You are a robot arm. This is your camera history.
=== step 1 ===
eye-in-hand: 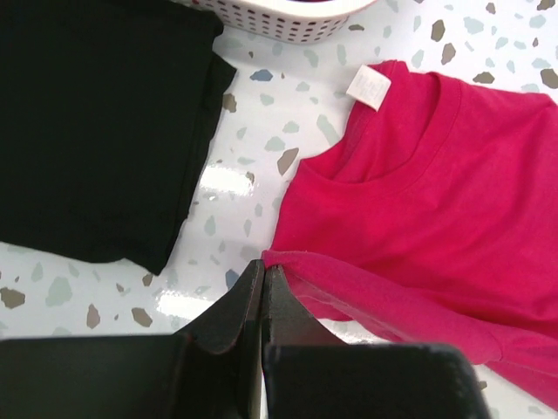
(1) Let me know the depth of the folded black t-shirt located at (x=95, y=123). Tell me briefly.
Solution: That's 28cm.
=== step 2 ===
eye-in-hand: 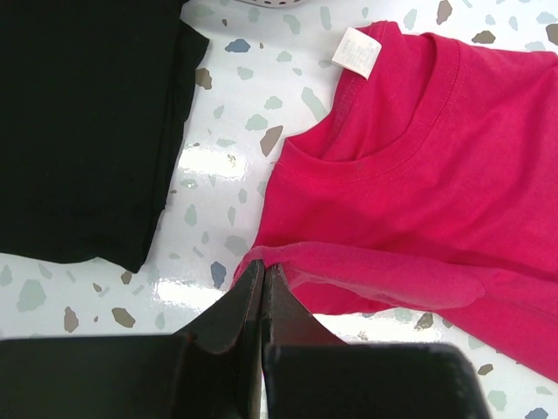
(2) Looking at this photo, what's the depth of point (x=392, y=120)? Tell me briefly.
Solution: 26cm from the camera.
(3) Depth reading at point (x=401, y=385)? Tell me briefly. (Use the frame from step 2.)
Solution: 3cm or so.
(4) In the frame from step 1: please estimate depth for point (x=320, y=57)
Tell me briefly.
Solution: Approximately 30cm.
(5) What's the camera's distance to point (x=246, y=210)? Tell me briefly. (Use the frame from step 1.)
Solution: I'd estimate 30cm.
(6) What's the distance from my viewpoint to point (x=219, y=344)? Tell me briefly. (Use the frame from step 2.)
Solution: Its depth is about 7cm.
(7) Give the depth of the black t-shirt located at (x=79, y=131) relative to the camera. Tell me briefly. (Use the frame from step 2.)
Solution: It's roughly 25cm from the lens.
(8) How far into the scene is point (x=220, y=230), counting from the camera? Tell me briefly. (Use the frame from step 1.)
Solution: The camera is 30cm from point (x=220, y=230).
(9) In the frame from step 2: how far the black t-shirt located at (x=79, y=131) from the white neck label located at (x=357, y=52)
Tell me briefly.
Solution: Approximately 21cm.
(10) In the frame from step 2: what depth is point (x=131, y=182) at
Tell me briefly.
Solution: Point (x=131, y=182) sits about 25cm away.
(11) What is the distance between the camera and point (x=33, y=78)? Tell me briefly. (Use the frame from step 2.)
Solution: It's about 24cm away.
